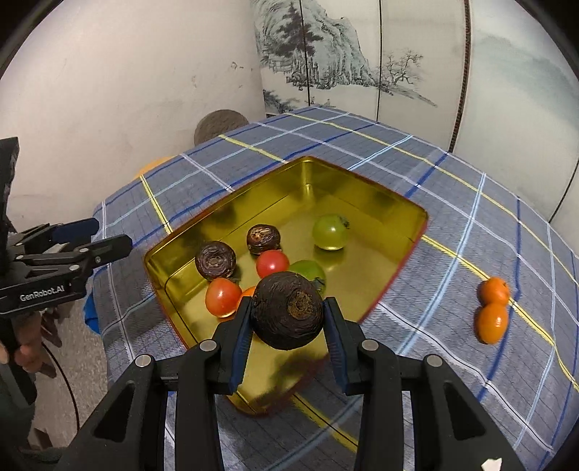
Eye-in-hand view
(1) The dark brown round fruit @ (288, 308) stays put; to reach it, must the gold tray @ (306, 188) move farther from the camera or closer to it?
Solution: closer
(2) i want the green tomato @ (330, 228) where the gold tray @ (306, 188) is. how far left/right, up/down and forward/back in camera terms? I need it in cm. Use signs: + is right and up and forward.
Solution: (-1, +6, +9)
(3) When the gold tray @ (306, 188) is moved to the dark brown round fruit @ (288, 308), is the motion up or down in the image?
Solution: down
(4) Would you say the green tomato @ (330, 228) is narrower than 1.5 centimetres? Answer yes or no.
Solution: no
